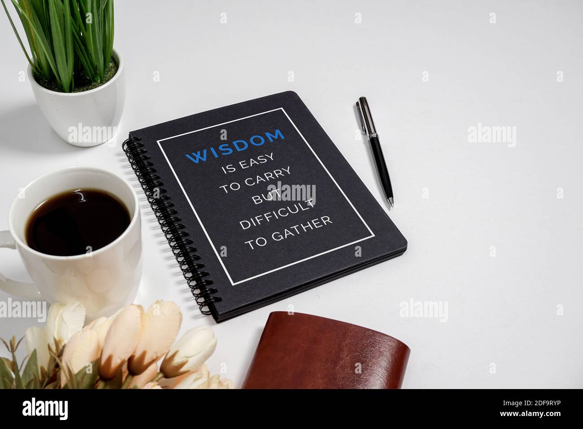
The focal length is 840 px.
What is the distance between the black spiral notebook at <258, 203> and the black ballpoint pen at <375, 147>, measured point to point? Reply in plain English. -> The distance is about 132 millimeters.
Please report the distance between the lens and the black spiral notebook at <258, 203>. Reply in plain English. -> Looks like 704 millimeters.
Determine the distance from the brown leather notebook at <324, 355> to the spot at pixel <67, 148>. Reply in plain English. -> About 312 millimeters.
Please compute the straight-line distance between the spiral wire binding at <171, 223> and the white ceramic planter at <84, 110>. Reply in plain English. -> Close to 125 millimeters.
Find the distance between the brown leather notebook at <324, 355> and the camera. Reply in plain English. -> Looks like 604 millimeters.
